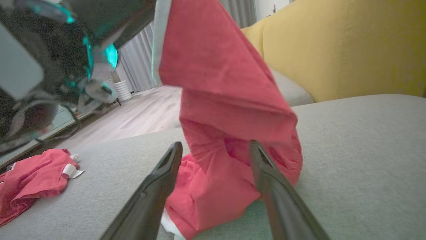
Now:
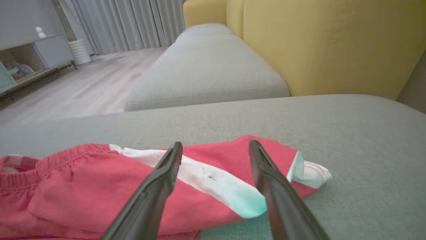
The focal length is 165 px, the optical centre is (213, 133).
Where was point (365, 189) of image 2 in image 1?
[377, 153]
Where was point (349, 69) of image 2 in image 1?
[365, 74]
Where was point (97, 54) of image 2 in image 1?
[136, 91]
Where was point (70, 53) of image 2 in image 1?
[116, 92]
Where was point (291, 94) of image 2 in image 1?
[314, 102]
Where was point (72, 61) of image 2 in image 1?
[117, 98]
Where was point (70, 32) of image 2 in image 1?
[115, 75]
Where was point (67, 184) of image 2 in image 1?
hidden
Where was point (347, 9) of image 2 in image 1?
[352, 27]
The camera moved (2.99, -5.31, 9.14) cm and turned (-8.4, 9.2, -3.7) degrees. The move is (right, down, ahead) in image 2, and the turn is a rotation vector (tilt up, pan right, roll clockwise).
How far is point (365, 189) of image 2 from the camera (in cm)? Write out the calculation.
In image 1: (377, 153)
Lens distortion: too large to triangulate
Estimated depth ≈ 16.8 cm
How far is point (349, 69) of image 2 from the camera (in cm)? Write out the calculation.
In image 1: (365, 74)
Lens distortion: too large to triangulate
Estimated depth ≈ 41.1 cm
